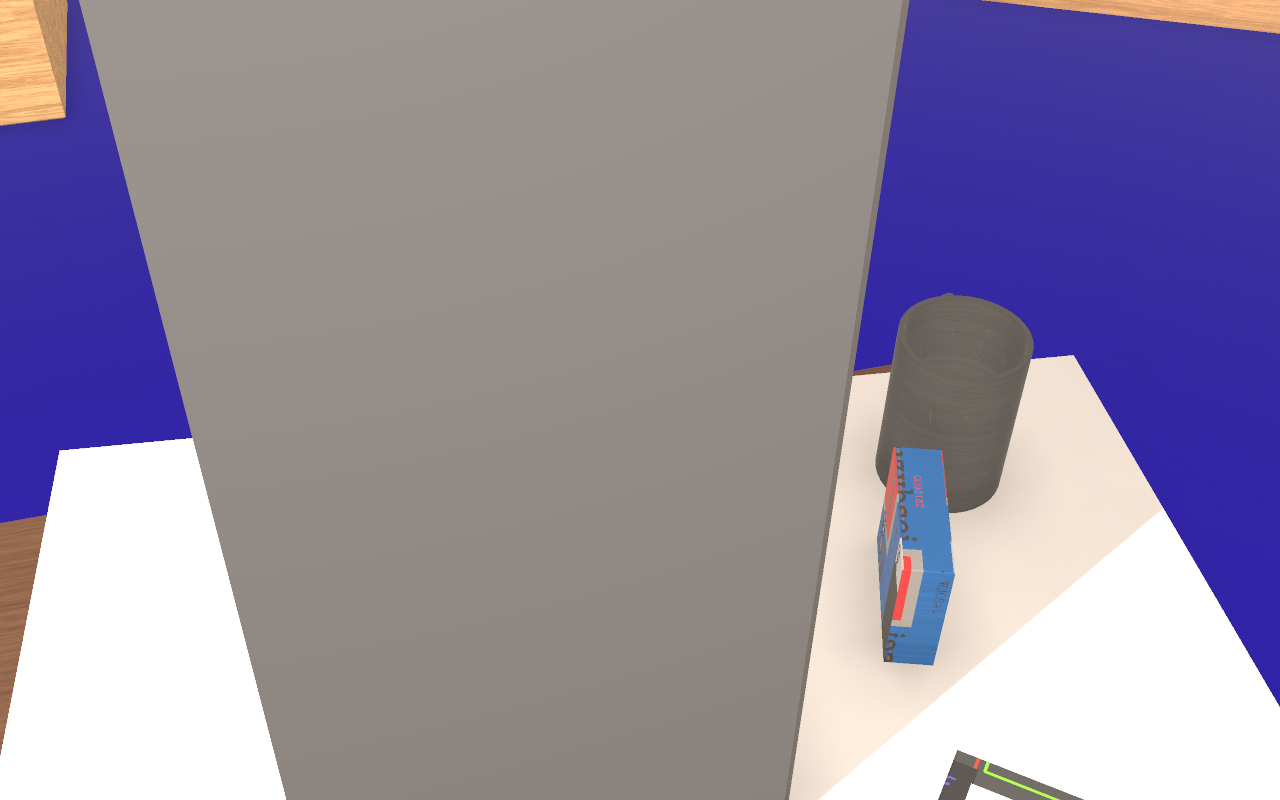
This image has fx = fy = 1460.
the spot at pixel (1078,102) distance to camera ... 290.8 cm
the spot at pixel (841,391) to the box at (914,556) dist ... 24.3 cm
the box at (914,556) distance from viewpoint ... 72.3 cm
